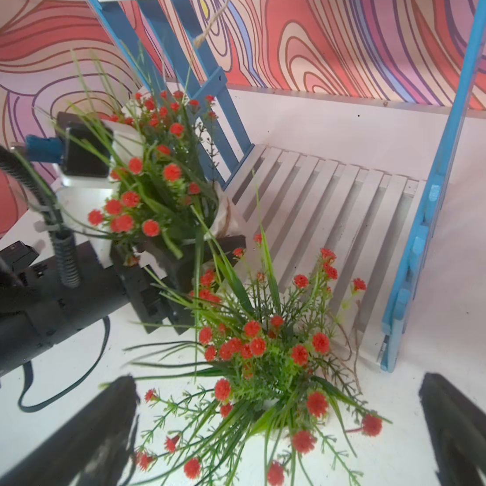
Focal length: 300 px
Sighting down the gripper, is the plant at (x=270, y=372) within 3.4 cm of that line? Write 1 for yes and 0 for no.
0

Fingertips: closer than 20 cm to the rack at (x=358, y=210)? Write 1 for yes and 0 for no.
0

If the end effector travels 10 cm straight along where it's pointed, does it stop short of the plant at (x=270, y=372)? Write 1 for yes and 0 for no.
0

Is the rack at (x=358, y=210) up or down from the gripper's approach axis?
down

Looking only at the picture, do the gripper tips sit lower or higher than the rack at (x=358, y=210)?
lower

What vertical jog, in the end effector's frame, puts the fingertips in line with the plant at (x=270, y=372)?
down: 7.1 cm

